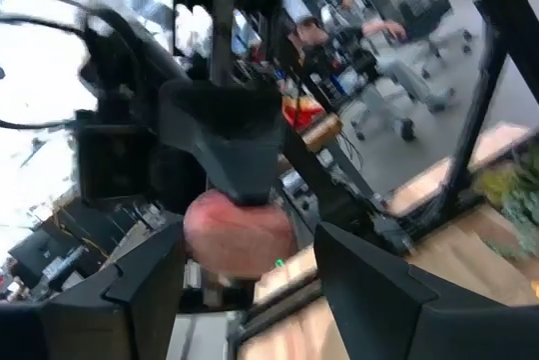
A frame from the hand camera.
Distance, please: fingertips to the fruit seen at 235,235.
Roughly 8 mm
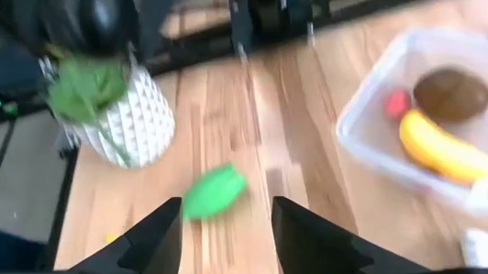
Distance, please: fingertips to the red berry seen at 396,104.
Roughly 326 mm
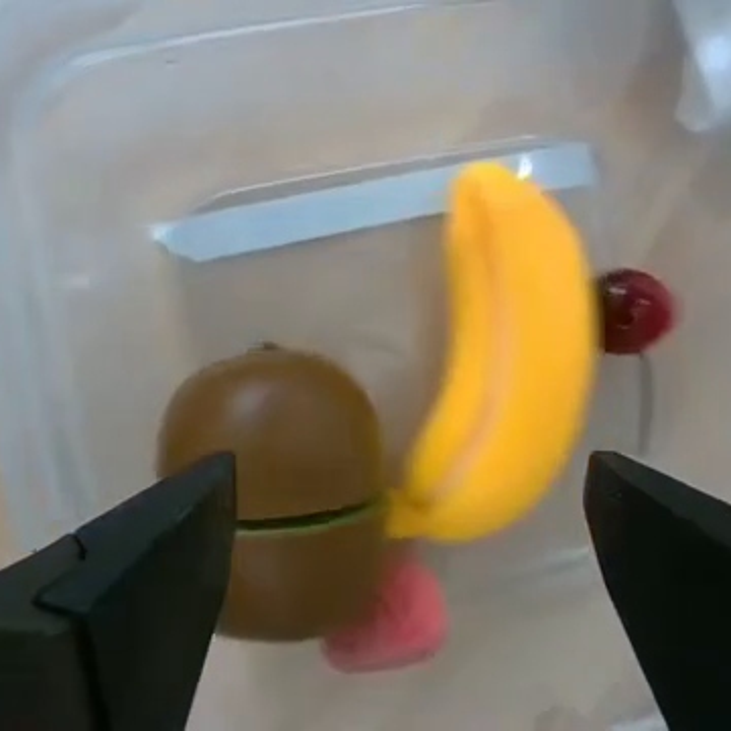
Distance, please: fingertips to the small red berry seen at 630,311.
Roughly 94 mm
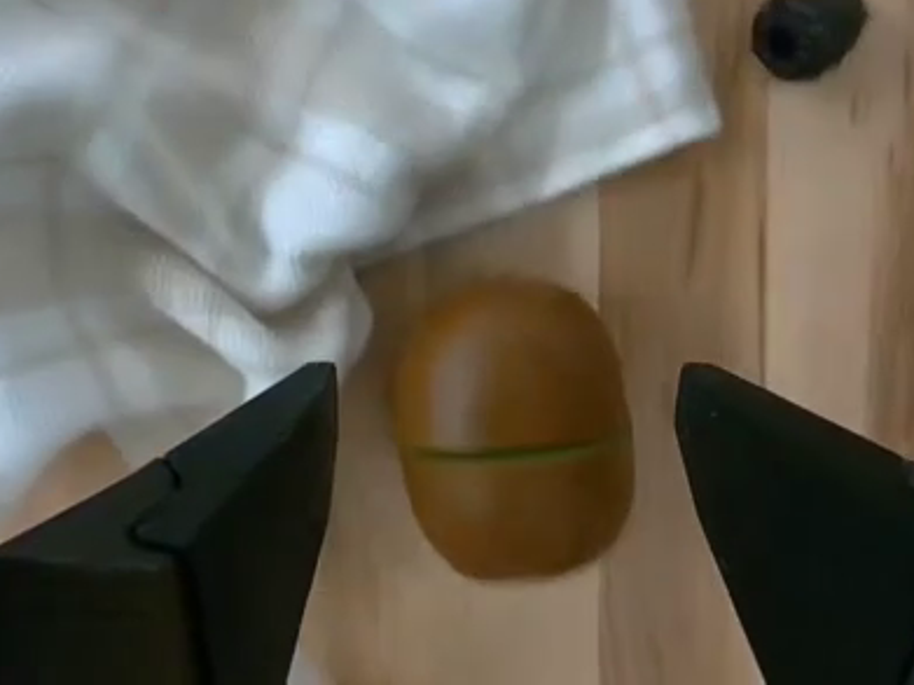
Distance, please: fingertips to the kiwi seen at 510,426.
Roughly 41 mm
